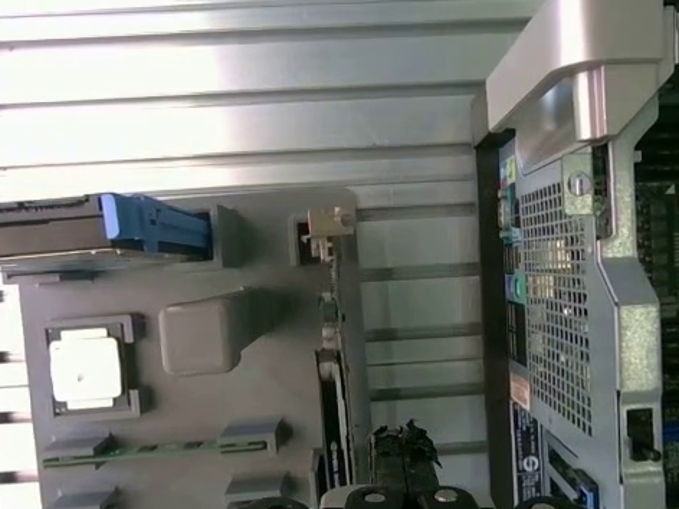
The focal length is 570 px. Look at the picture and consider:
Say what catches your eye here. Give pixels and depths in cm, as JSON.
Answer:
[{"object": "gpu", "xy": [335, 390], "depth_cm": 28.9}]

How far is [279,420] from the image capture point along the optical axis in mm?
366

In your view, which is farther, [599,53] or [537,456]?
[537,456]

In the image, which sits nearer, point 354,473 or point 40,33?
point 354,473

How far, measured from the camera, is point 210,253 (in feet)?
1.084

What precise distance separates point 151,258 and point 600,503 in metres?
0.229

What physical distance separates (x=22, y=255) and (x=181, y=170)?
0.555 ft

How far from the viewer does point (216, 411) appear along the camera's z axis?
1.202 ft

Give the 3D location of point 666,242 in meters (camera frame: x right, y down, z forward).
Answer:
(0.207, -0.008, 0.345)

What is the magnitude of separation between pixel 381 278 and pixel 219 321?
163mm

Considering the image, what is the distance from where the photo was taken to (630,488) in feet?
0.651

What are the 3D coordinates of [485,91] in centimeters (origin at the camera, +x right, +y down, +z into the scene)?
(8.2, -9.1, 31.7)

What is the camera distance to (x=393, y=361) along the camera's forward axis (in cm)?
37.1

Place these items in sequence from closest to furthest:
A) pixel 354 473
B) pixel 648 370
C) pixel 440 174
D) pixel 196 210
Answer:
1. pixel 648 370
2. pixel 354 473
3. pixel 196 210
4. pixel 440 174

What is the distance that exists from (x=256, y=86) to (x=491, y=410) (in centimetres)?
25.7

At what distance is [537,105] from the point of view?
0.254 metres

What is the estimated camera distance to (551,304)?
26.9 cm

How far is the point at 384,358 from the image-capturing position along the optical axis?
371 mm
